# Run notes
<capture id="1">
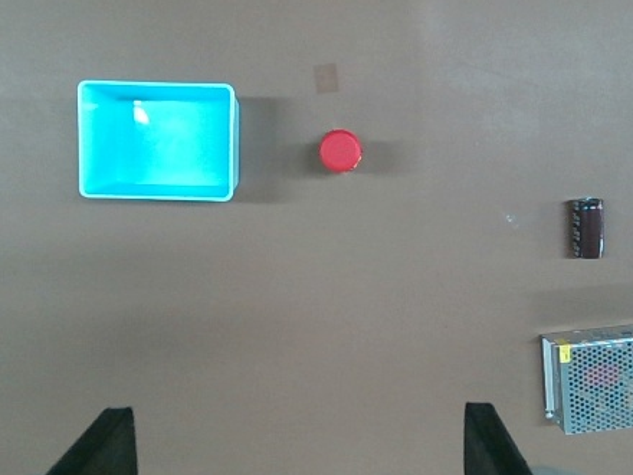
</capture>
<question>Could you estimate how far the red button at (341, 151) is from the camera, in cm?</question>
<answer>About 50.9 centimetres.</answer>
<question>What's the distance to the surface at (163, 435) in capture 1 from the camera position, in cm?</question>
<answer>About 63.5 centimetres.</answer>
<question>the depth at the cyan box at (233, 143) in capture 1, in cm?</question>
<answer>About 52.5 centimetres.</answer>
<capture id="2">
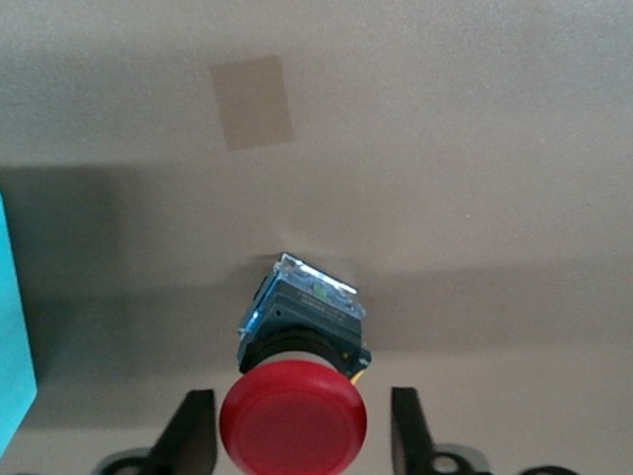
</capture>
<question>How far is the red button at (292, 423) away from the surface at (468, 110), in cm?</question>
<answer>About 11.9 centimetres.</answer>
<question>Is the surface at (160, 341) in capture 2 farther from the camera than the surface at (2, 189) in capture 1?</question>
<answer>No.</answer>
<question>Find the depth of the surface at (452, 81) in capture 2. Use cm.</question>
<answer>About 18.7 centimetres.</answer>
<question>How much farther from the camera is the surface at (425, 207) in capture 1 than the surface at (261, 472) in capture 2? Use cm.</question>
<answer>44.5 centimetres.</answer>
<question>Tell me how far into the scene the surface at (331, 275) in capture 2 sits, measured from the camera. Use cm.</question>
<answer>About 21.2 centimetres.</answer>
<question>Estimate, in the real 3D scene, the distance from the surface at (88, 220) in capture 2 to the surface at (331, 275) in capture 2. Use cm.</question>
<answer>About 9.1 centimetres.</answer>
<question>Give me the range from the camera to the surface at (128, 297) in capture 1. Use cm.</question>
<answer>About 61.2 centimetres.</answer>
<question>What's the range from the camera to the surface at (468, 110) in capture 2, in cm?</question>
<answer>About 19.0 centimetres.</answer>
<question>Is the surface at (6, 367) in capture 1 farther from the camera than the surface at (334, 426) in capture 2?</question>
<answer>Yes.</answer>
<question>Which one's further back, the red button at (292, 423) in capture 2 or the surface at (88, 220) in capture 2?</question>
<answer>The surface at (88, 220) in capture 2.</answer>
